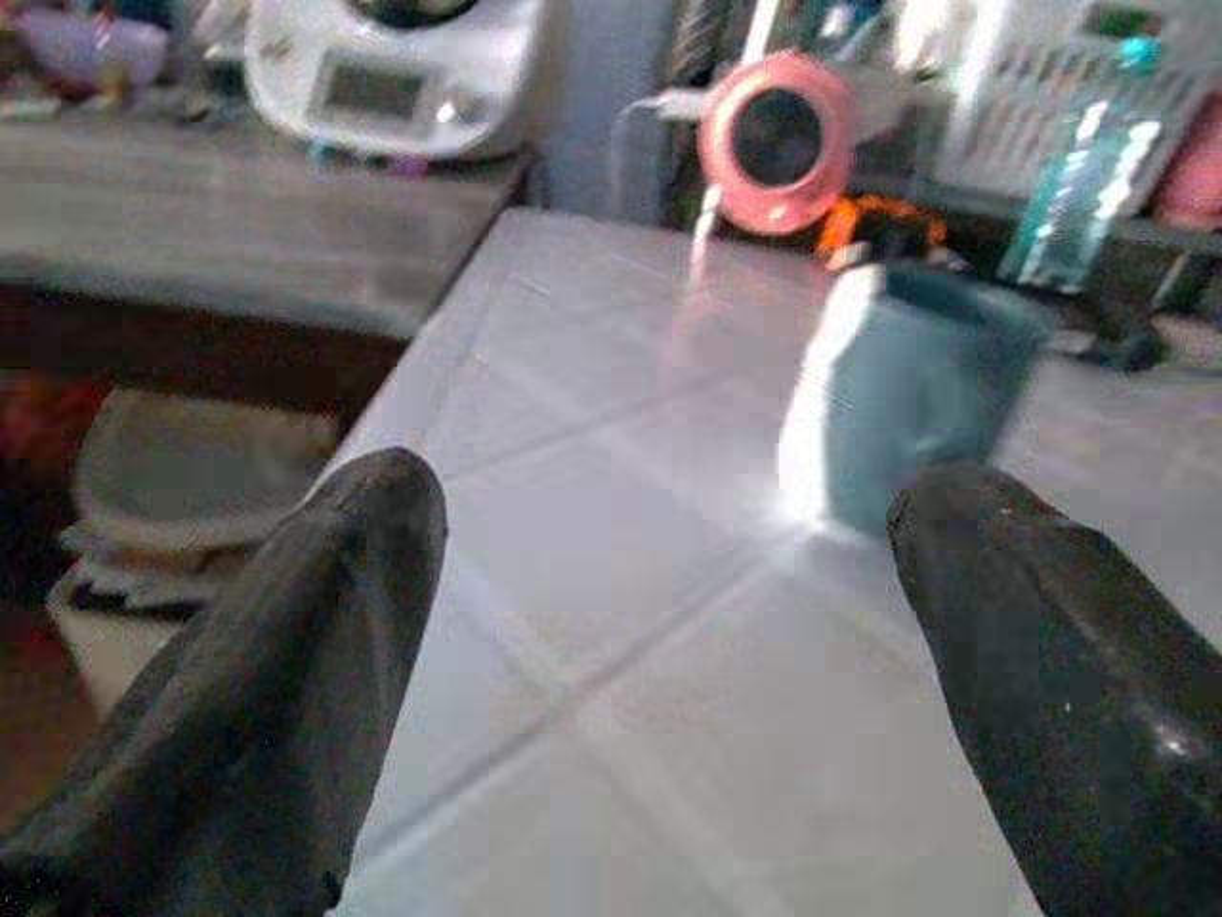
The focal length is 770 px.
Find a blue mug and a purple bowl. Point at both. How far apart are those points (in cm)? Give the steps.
Blue mug: pixel (923, 352), depth ≈ 22.8 cm
Purple bowl: pixel (62, 39), depth ≈ 86.7 cm
Gap across the image ≈ 83.4 cm
Depth gap = 86.7 − 22.8 = 63.9 cm
Distance = √(gap across the image² + depth gap²) = √(83.4² + 63.9²) = 105.1 cm
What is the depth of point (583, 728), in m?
0.19
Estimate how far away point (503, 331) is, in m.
0.43
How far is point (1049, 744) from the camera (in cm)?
6.9
